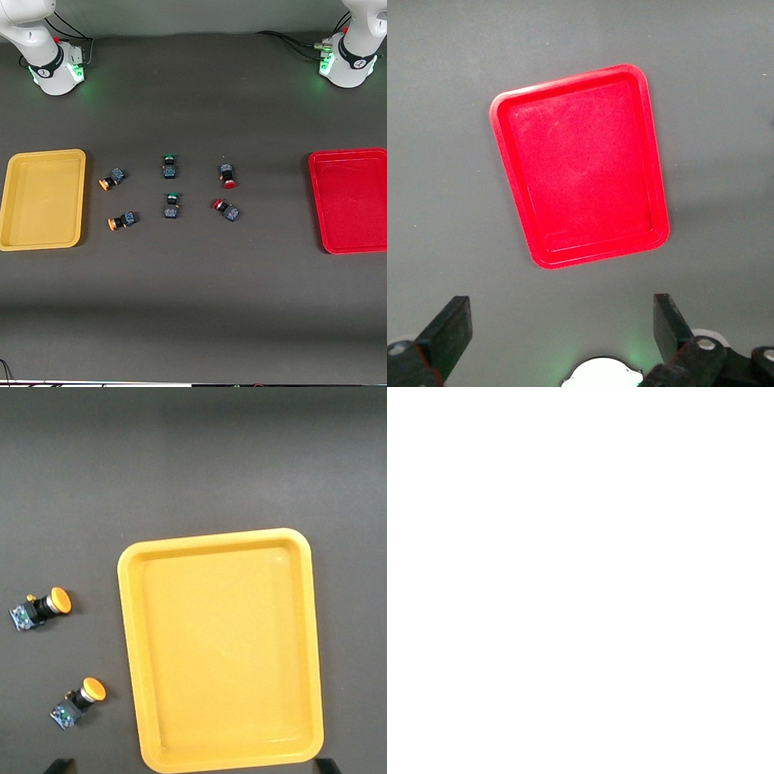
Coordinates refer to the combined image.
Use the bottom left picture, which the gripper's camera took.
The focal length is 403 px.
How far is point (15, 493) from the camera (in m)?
0.568
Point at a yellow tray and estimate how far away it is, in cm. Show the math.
Position in the image: (221, 650)
Edges: (211, 536), (233, 768)
Span in pixels = sqrt((233 - 211)^2 + (768 - 536)^2) = 233 px
Actual span: about 33.3 cm
Distance = focal length * actual span / span in pixels = 403 * 33.3 / 233 = 57.6 cm
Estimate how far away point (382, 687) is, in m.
0.593
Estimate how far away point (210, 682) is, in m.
0.597
